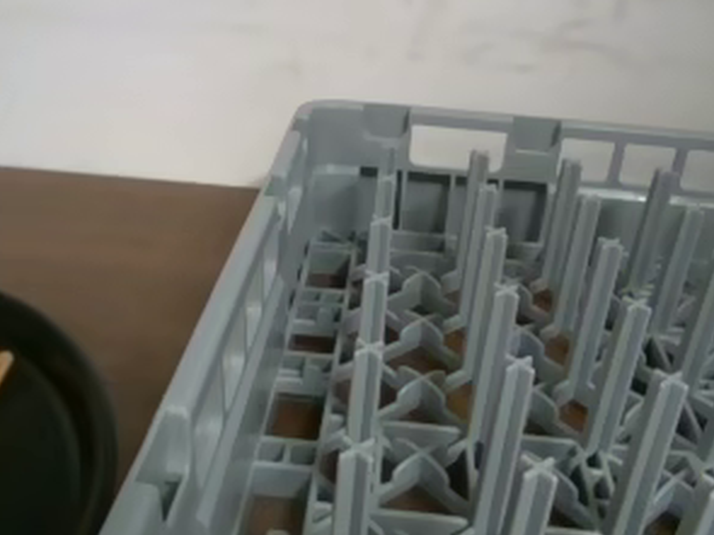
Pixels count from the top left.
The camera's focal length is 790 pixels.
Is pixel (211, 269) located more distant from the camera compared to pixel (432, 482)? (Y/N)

Y.

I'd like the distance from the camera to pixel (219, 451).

26.2 cm.

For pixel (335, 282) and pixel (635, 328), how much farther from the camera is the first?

14.0 cm.

